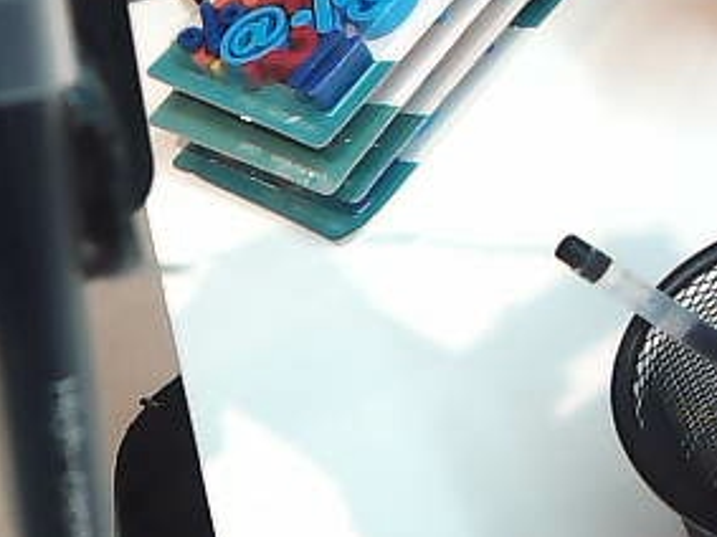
The depth of pixel 657,188 is 0.445 m.
The additional distance from the camera to pixel 148,51, beyond pixel 252,333, is 0.140 m.
The real-world distance between pixel 295,436 and pixel 551,176 is approximately 0.143 m.
In terms of distance to the camera, between pixel 292,419 and pixel 568,1 the larger belongs to pixel 568,1.
Pixel 295,436 has a depth from the camera of 0.437 m.
The estimated depth of pixel 551,176 from the camera is 0.468 m.
